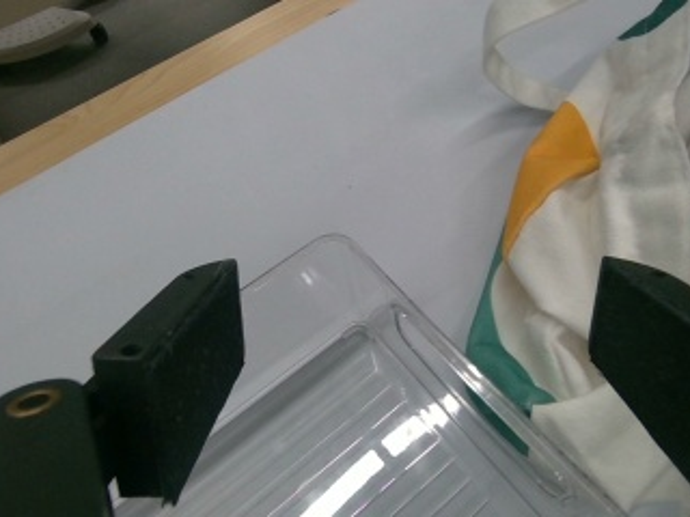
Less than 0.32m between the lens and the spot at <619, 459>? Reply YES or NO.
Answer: YES
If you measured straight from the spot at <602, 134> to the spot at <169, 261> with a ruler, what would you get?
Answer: Roughly 0.249m.
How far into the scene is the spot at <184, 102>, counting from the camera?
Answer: It's roughly 0.376m from the lens.
